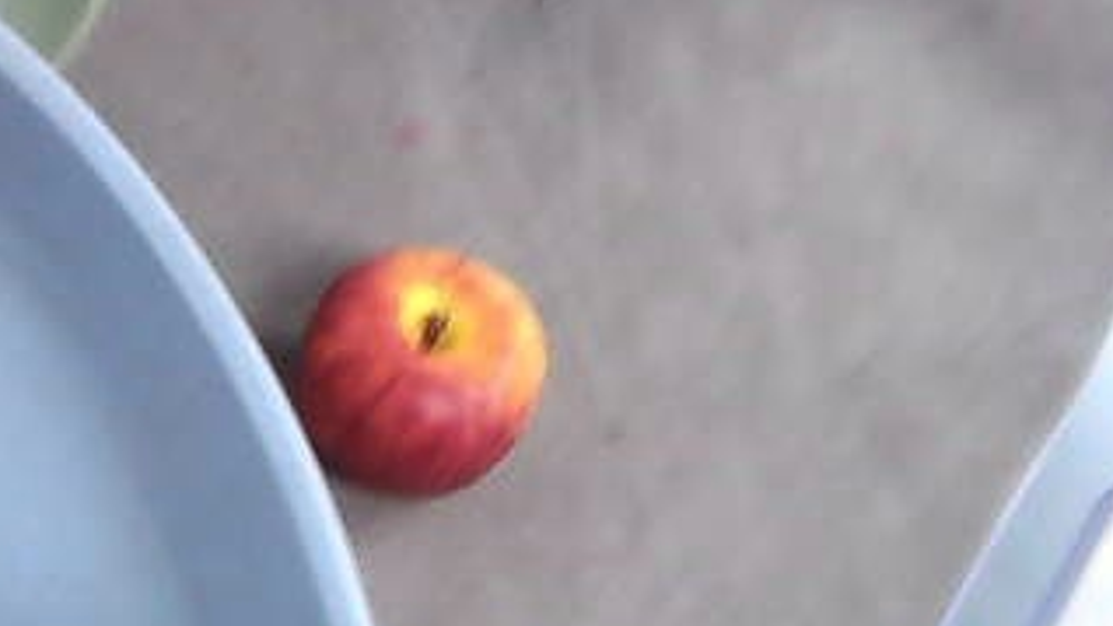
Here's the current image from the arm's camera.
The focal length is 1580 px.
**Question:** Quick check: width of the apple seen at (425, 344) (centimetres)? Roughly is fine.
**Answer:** Around 7 cm across.

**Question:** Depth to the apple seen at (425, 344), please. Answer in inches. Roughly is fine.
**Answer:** 18 in.

